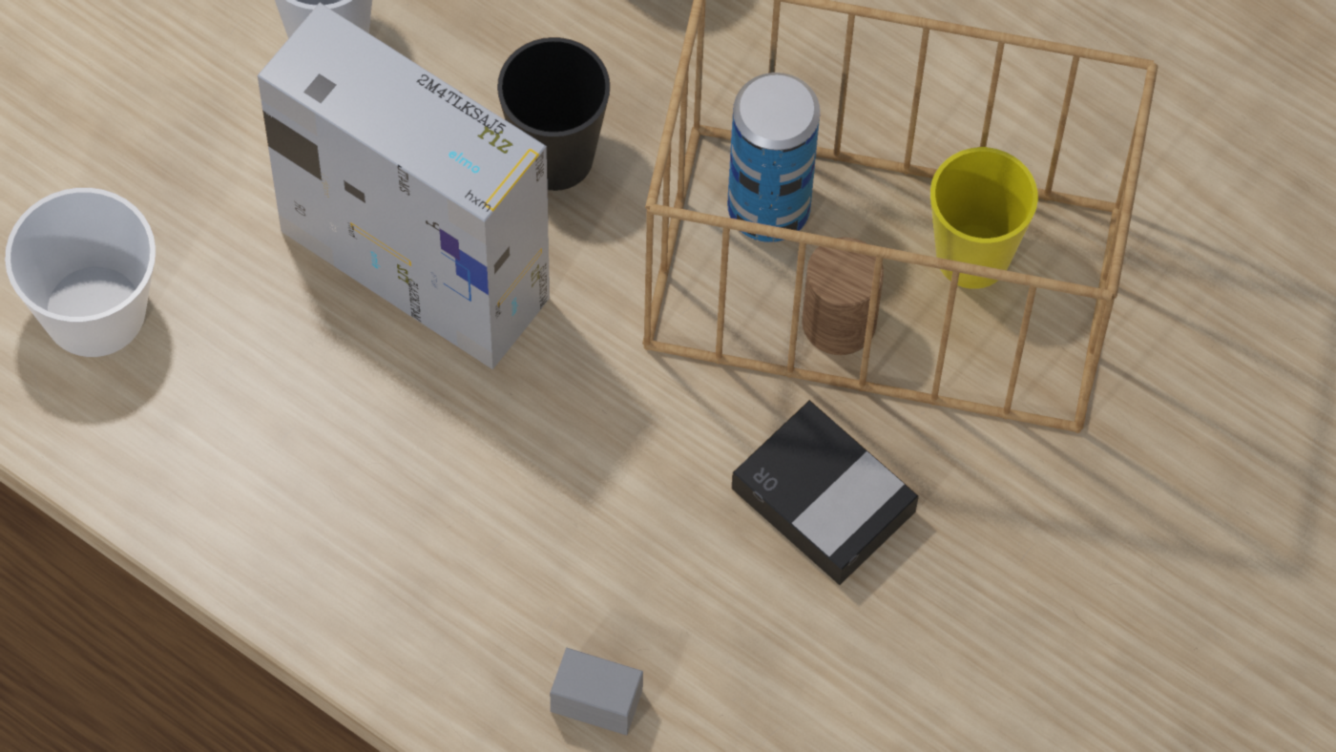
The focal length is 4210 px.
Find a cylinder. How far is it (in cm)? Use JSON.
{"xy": [839, 299], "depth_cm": 256.4}
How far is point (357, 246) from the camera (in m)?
2.596
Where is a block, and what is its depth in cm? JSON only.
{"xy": [596, 691], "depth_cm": 249.7}
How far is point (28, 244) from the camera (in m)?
2.587
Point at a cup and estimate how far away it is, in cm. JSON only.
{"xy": [981, 210], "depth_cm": 265.0}
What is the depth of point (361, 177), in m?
2.500
